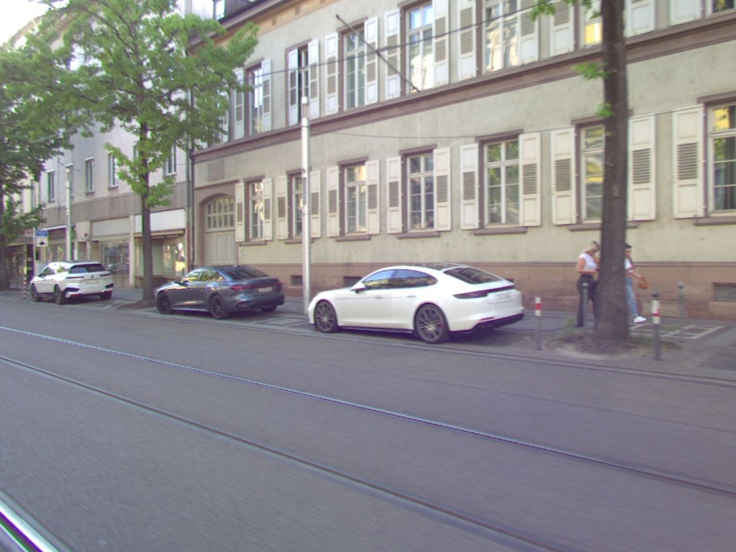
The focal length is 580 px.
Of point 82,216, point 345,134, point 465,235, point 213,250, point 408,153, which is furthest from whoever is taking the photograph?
point 82,216

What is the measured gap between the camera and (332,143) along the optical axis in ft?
66.2

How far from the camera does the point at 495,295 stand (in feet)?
33.5

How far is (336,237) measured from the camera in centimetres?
2012

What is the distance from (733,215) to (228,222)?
19.5 m

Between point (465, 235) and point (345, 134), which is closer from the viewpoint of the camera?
point (465, 235)

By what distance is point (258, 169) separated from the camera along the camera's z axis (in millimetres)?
23364

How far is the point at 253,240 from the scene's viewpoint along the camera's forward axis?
79.6ft

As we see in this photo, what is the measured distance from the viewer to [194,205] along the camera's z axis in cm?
2690

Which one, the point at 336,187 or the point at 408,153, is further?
the point at 336,187

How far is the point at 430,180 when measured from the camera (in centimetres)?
2010

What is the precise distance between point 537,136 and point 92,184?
29306mm

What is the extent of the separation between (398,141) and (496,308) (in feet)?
30.1

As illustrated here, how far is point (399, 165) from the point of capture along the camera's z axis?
17999 millimetres

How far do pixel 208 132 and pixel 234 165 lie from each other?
281cm

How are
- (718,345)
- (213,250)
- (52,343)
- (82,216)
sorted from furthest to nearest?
(82,216)
(213,250)
(52,343)
(718,345)

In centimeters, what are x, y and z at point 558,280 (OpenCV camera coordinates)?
(476, 12, 1429)

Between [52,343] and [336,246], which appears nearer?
[52,343]

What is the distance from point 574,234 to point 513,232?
170cm

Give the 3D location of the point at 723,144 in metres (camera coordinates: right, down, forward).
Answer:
(7.80, -2.80, 12.24)

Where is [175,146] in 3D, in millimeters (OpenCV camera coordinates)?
(-7464, -4936, 23128)

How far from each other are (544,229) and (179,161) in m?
19.0

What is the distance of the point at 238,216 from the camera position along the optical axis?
24330 millimetres
